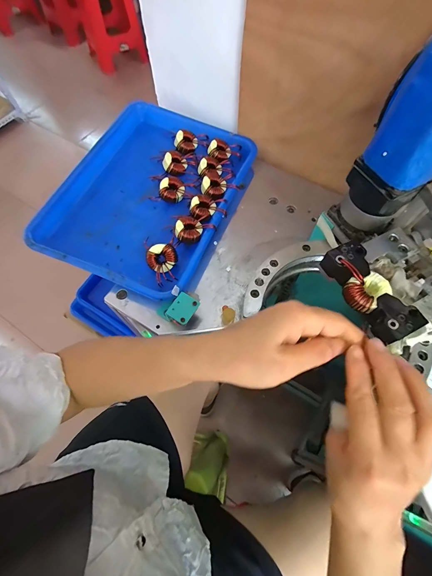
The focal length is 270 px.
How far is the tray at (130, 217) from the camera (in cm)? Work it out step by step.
Edge pixels: (183, 115), (101, 277)
True span ~ 29.7 cm
Span in the image = sqrt((183 - 101)**2 + (277 - 115)**2) = 182 px
Depth = focal length * true span / span in the image = 270 * 29.7 / 182 = 44.1 cm
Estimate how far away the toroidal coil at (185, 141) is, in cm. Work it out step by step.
Edge pixels: (184, 129), (184, 155)
True span ~ 4.5 cm
Span in the image = 155 - 129 = 26 px
Depth = focal length * true span / span in the image = 270 * 4.5 / 26 = 46.7 cm
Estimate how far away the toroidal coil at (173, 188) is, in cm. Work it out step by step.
Edge pixels: (172, 176), (172, 203)
True span ~ 4.3 cm
Span in the image = 203 - 176 = 27 px
Depth = focal length * true span / span in the image = 270 * 4.3 / 27 = 43.0 cm
